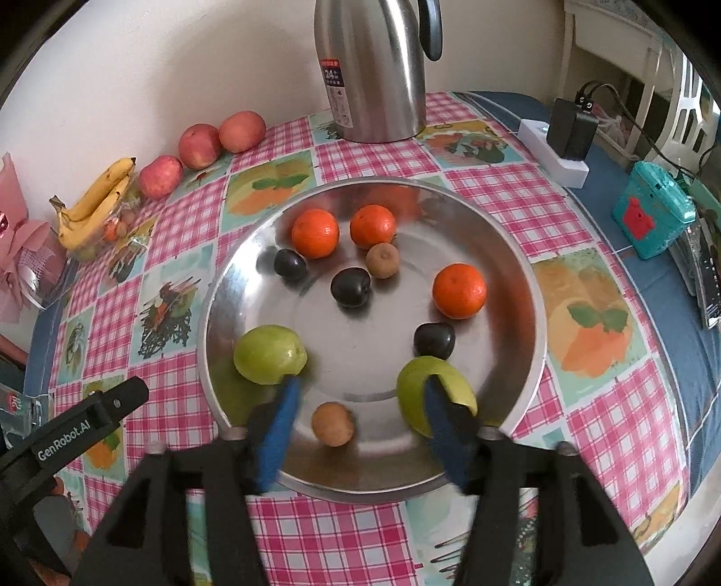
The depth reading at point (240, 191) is 29 cm.
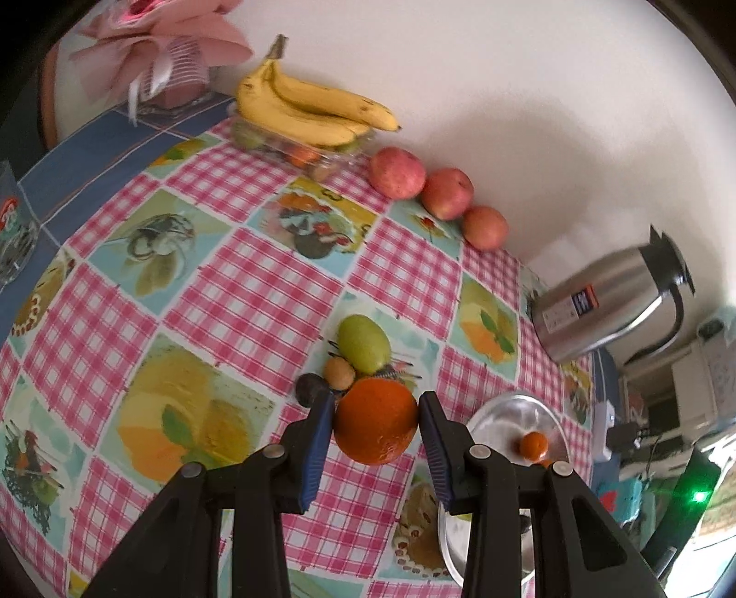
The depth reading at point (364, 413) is 10 cm.
